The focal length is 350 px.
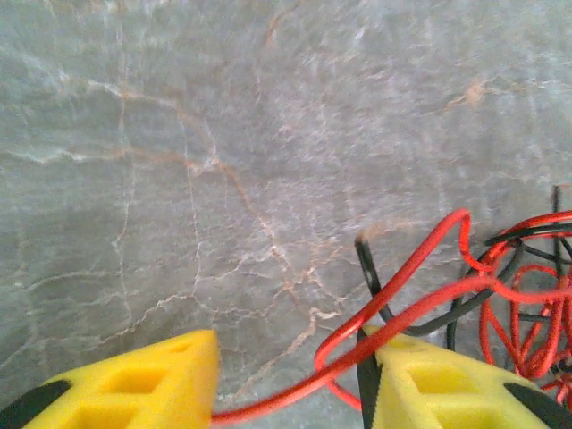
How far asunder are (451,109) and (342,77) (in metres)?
0.071

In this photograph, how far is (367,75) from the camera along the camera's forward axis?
0.152 meters

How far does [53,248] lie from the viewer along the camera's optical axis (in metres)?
0.091

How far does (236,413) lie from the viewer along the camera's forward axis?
109mm

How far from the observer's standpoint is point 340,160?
14.1 cm

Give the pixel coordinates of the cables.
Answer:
[487, 284]

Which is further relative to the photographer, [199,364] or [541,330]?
[541,330]

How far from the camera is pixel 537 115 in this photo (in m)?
0.223

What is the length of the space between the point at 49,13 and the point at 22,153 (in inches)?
1.56

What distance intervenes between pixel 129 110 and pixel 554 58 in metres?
0.282

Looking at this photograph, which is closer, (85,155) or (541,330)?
(85,155)

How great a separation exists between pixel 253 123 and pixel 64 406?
0.095 meters

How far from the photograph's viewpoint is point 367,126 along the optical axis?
0.150 meters

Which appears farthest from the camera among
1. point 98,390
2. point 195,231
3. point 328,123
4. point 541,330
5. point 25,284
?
point 541,330

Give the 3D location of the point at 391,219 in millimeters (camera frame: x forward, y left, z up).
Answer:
(152, -48, -2)

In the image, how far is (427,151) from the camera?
16.8 cm

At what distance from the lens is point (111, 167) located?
0.100 metres

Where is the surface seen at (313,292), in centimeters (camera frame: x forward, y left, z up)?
(13.0, -1.2, -2.9)
